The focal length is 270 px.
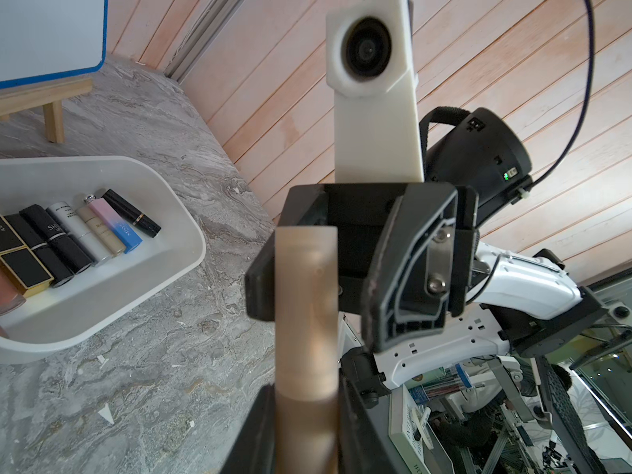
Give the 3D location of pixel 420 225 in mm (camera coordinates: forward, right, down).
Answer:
(99, 38, -4)

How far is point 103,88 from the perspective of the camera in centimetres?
45.4

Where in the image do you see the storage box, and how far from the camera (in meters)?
[183, 229], 0.381 meters

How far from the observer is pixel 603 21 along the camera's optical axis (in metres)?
0.531

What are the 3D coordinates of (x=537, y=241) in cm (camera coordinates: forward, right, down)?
(65.1, 52.6, 1.1)

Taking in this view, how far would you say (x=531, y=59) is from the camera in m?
0.570

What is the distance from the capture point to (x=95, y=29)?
312 mm

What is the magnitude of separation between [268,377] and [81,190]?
14.15 inches

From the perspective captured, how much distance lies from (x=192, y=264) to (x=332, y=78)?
0.954ft

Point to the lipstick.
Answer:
(306, 312)

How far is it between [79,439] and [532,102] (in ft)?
2.872

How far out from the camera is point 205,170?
0.587 m

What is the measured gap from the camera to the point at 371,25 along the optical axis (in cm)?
10.9

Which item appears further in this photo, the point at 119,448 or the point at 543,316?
the point at 543,316

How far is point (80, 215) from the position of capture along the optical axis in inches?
11.60

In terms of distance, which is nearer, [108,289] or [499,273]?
[499,273]

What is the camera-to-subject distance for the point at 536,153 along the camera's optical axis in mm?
611

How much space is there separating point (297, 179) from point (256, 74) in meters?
0.260
